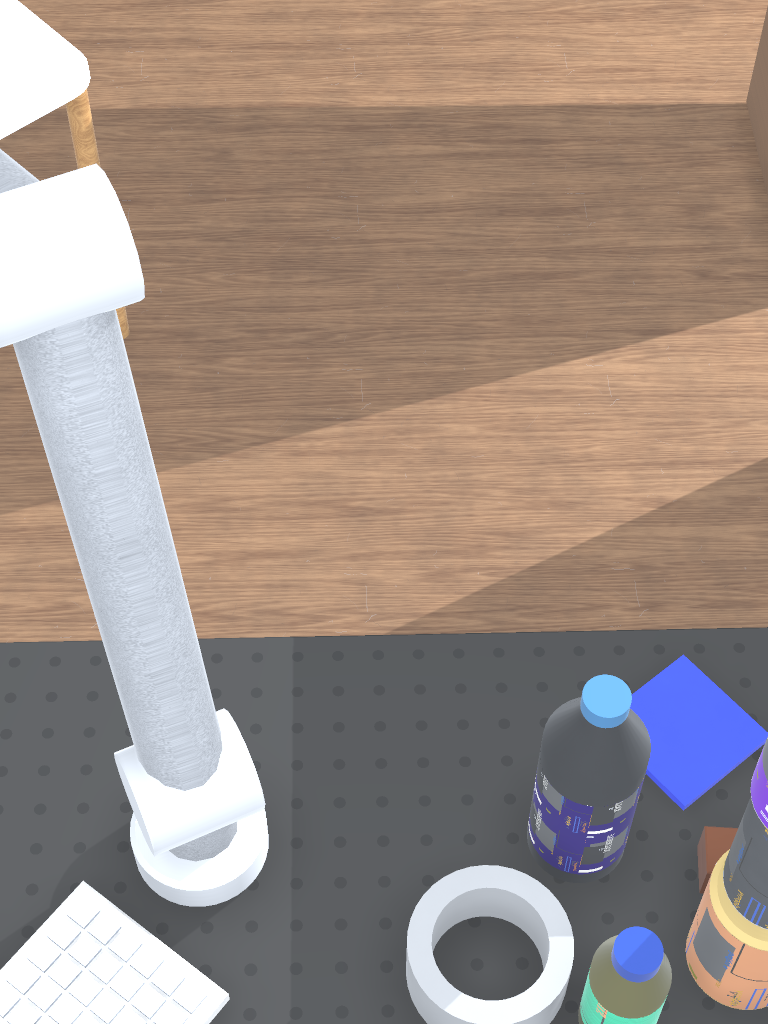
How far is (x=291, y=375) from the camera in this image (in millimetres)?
2322

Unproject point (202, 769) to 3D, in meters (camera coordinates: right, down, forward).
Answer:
(-0.114, 0.161, 1.070)

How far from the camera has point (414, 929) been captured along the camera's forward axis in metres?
1.105

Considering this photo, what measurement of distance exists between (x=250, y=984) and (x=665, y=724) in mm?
350

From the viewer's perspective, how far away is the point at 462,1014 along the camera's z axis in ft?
3.519

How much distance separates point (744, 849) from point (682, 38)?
2003mm

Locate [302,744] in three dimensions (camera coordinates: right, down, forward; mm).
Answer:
(-59, 169, 1238)

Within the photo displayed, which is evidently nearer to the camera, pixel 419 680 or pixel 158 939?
pixel 158 939

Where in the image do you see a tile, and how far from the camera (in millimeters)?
[693, 731], 1236 millimeters

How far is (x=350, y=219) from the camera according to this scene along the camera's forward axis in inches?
98.31

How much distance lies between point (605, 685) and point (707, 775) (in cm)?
21.7

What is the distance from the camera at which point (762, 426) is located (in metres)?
2.273

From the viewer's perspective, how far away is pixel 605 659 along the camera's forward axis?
128.0 centimetres

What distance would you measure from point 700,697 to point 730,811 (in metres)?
0.089

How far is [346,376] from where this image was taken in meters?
2.322

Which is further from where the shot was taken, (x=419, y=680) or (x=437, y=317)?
(x=437, y=317)

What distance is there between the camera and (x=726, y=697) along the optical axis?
1.253 m
